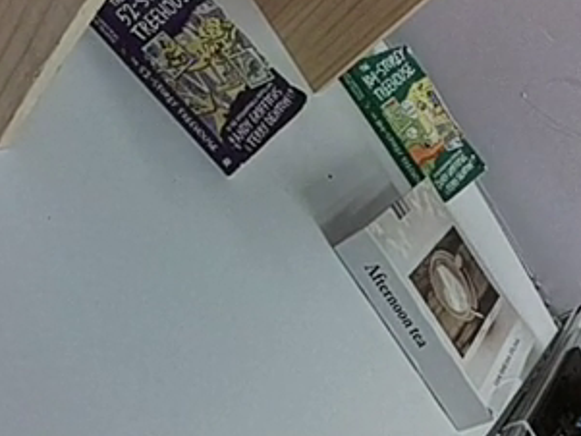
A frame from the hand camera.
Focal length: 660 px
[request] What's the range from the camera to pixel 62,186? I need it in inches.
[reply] 17.4 in
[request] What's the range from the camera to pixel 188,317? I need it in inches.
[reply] 18.2 in
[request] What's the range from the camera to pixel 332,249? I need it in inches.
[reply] 23.8 in
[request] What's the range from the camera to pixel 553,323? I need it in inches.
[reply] 33.4 in
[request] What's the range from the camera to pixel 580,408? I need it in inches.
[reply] 27.5 in
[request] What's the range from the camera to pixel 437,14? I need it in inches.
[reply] 34.4 in
